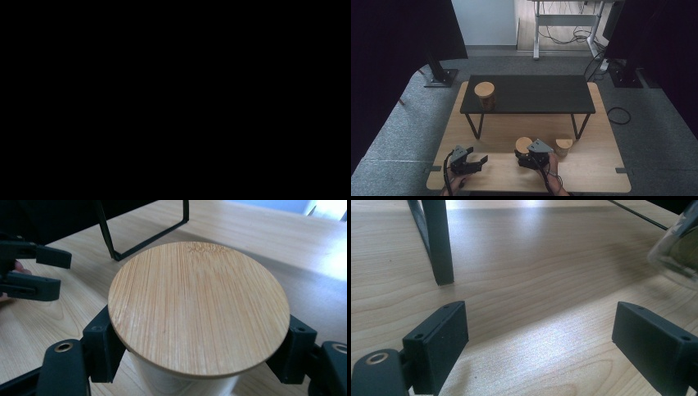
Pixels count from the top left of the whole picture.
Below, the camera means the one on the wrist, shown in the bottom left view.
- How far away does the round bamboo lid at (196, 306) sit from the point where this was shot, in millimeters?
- 54 mm.
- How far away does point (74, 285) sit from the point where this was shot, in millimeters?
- 259 mm.
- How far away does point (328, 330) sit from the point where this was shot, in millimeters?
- 186 mm.
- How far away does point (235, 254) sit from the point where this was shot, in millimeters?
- 72 mm.
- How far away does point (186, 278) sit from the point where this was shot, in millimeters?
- 62 mm.
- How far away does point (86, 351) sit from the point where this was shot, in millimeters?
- 68 mm.
